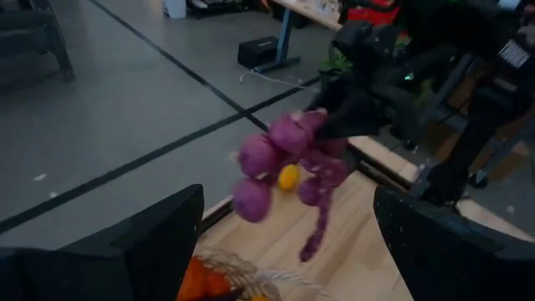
Q: How do I get my jaws over to the fruit at pixel (x=220, y=287)? Need all three directions. Tell me briefly.
A: 96 mm left, 323 mm down and 264 mm forward in the gripper frame.
